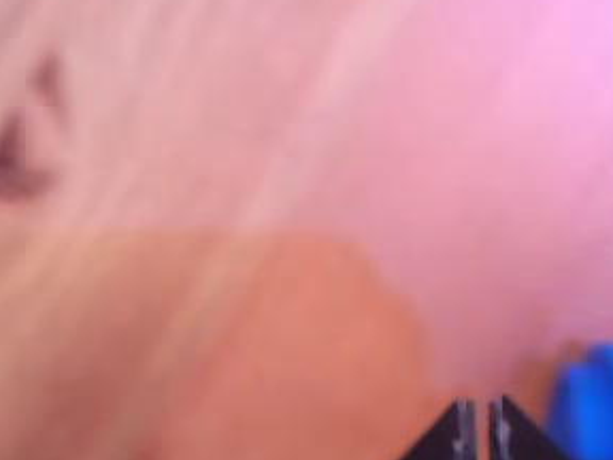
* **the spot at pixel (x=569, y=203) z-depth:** 14.7 cm
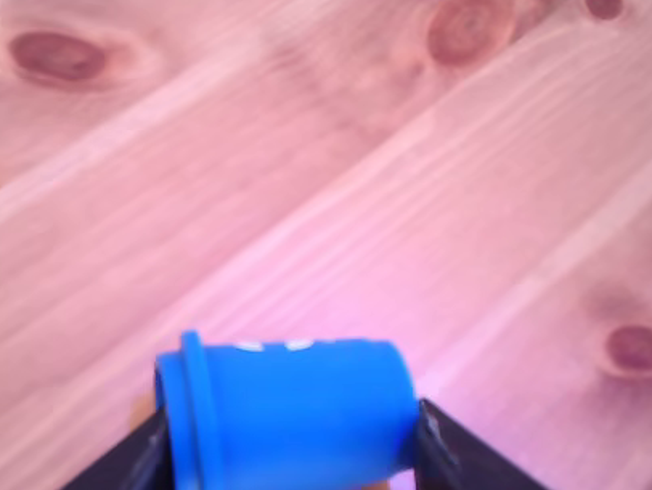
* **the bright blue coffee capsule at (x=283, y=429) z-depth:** 11.4 cm
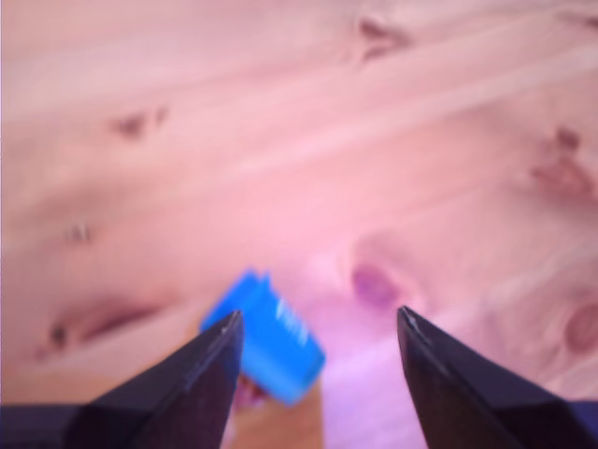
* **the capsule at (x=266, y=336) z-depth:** 15.1 cm
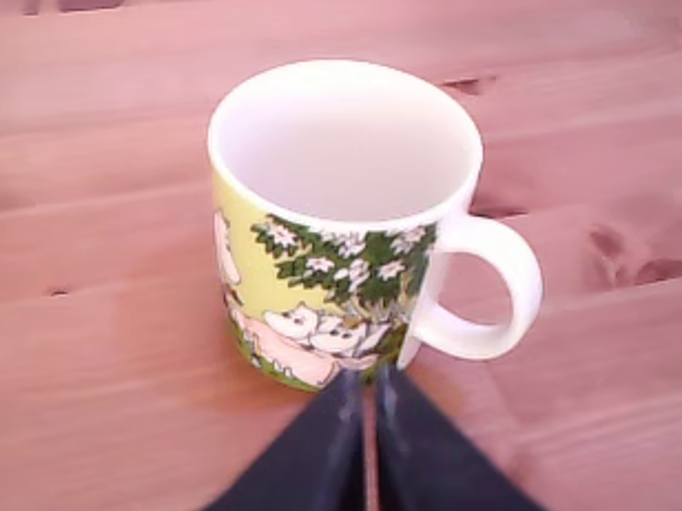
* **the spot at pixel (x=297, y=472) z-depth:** 9.9 cm
